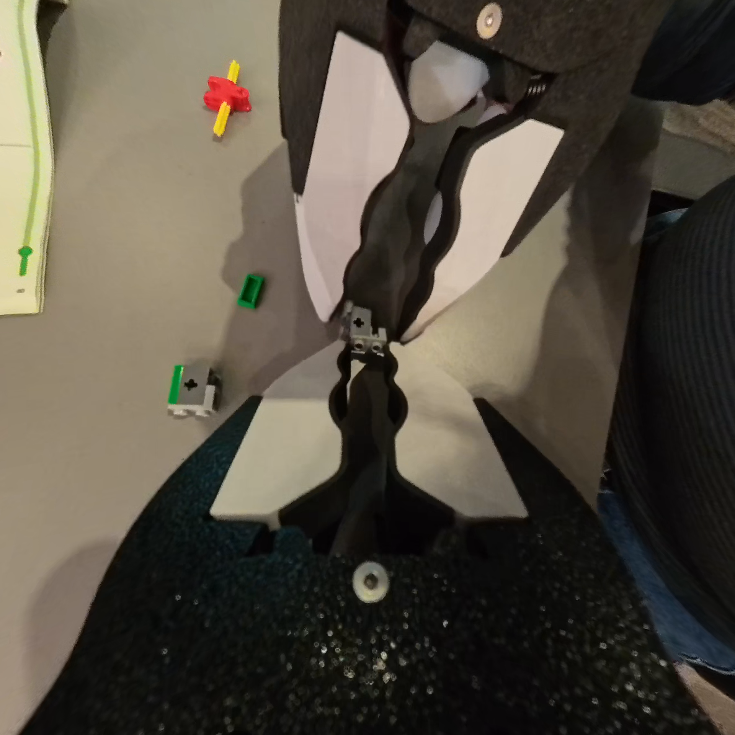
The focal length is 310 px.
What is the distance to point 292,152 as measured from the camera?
94 millimetres

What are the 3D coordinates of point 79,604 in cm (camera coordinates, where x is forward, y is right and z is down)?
(10.4, -9.7, 8.0)

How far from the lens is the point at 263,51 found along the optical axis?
19.5 cm

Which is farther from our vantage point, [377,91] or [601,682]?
[377,91]

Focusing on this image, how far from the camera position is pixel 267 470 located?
0.072m

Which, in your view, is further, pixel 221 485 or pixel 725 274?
pixel 725 274

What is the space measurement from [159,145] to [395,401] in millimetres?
182

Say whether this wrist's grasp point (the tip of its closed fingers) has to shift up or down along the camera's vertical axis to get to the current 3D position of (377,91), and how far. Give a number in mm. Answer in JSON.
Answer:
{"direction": "up", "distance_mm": 68}

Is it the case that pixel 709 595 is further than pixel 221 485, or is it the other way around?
pixel 709 595

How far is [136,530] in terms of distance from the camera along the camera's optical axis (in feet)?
0.197

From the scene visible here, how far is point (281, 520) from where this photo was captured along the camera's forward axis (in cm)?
6.3

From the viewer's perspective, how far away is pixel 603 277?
0.198m

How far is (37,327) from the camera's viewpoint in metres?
0.125

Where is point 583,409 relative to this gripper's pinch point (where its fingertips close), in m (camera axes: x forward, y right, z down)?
(0.023, 0.117, 0.032)

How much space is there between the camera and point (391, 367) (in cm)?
11.5

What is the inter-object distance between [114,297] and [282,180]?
0.103 m

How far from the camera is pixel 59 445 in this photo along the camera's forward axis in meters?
0.115

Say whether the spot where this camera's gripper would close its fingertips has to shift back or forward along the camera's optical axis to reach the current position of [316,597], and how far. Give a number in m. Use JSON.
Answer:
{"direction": "back", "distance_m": 0.096}

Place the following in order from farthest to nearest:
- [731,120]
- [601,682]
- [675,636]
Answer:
[731,120] → [675,636] → [601,682]

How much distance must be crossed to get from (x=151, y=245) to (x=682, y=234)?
0.989ft

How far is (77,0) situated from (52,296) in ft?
0.617

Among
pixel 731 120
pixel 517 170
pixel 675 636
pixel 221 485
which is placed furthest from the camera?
pixel 731 120

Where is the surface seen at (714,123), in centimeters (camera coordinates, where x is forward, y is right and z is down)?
(159.5, 179.5, -126.4)

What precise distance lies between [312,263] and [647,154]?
30.6 centimetres

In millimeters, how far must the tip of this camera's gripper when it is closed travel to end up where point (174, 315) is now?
88

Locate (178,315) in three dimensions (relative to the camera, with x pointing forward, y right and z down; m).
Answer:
(0.138, -0.085, -0.023)

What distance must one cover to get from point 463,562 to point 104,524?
0.128 meters
